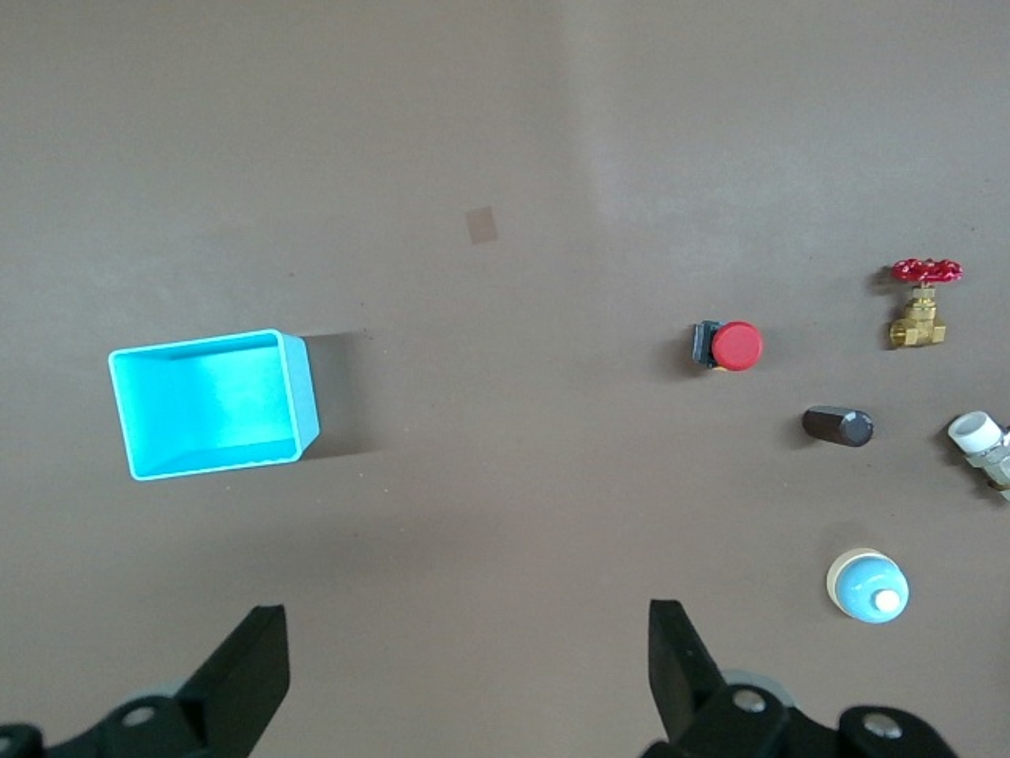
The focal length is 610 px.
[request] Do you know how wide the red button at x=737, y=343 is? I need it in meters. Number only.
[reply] 0.040
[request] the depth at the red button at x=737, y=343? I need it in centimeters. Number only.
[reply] 47.2
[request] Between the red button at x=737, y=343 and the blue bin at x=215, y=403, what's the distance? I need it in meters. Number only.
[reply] 0.459
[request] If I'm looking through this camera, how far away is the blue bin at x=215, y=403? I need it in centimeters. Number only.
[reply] 56.1
